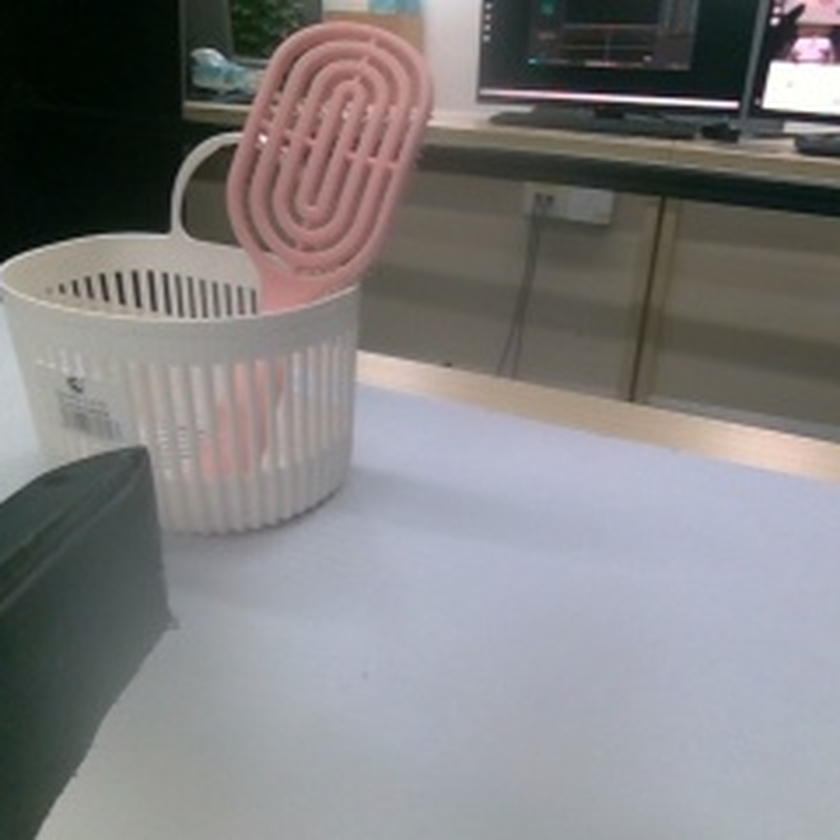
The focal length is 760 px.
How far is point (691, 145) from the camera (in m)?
1.44
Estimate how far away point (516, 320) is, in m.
1.58
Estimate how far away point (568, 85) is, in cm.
171.8
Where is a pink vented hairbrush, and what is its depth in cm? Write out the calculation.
Position in the image: (344, 99)
Edges: (243, 140), (400, 199)
Size in the image = sqrt((400 - 243)^2 + (199 - 140)^2) = 168 px
Actual size: about 7.4 cm
Distance = focal length * actual size / size in the image = 760 * 7.4 / 168 = 33.5 cm
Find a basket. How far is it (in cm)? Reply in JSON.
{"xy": [194, 376], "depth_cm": 28.8}
